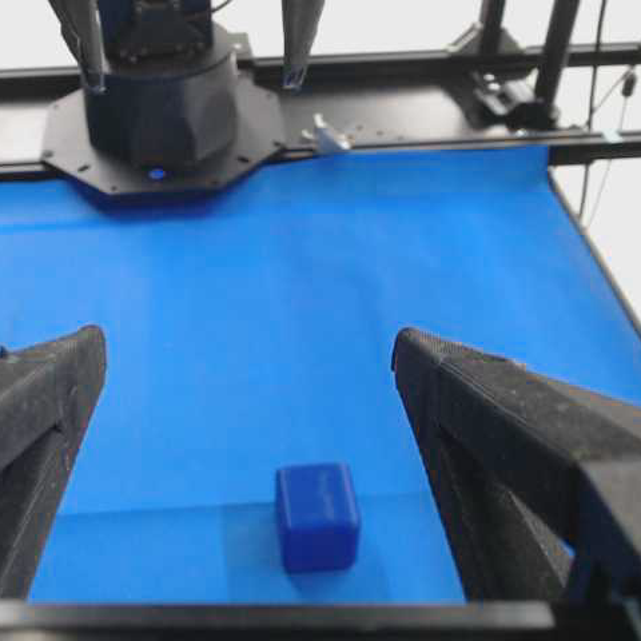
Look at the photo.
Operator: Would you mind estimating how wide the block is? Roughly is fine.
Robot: 4 centimeters
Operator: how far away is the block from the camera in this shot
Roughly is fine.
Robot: 41 centimeters
